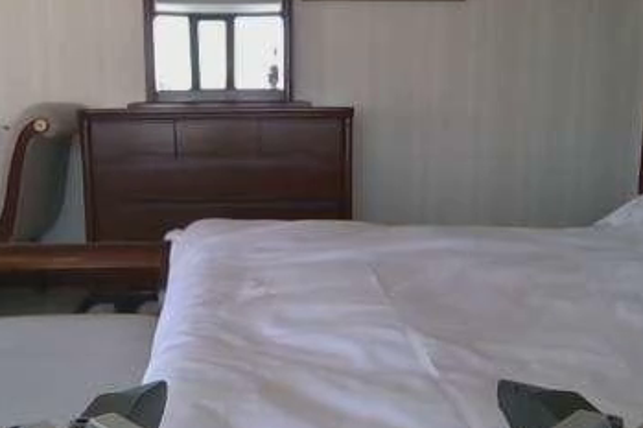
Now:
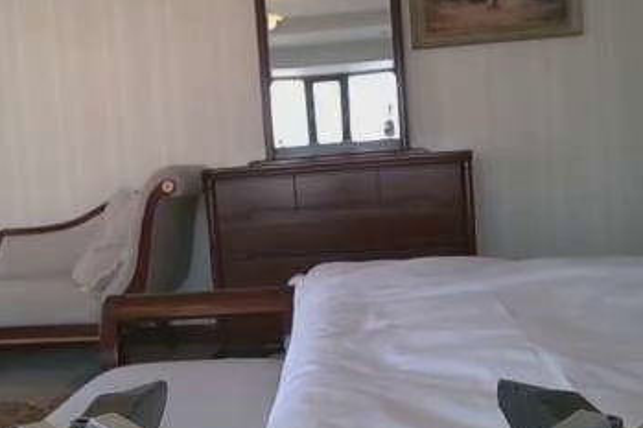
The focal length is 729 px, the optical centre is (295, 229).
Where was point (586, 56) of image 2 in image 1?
[467, 22]
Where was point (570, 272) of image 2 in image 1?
[439, 243]
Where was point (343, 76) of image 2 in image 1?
[230, 17]
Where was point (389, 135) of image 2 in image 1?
[273, 84]
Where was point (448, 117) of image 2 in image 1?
[331, 71]
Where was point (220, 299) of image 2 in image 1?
[94, 252]
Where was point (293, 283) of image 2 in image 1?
[170, 237]
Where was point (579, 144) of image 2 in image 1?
[454, 108]
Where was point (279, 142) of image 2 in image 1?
[160, 84]
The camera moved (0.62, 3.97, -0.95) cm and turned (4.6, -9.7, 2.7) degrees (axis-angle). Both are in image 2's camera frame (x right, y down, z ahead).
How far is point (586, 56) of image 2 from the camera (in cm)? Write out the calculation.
Match in image 1: (467, 22)
Lens distortion: small
With the camera's turn undone = (467, 22) rotated by (-4.6, 9.7, -2.7) degrees = (590, 63)
Parallax in y = 63 − 56 = 7 px, too small to triangulate
Estimated depth ≈ 345.8 cm
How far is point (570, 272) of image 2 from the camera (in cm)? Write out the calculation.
Match in image 1: (439, 243)
Lens distortion: small
With the camera's turn undone = (439, 243) rotated by (-4.6, 9.7, -2.7) degrees = (576, 294)
Parallax in y = 294 − 272 = 22 px
Pixels from centre = 294 − 229 = 65 px
Depth = (focal length × move down − pixels from centre × move ahead) ÷ parallax = (729 × 3.97 − 65 × (-0.95)) ÷ 22 = (2894.13 − (-61.75)) ÷ 22 = 2955.88 ÷ 22 = 134.4 cm
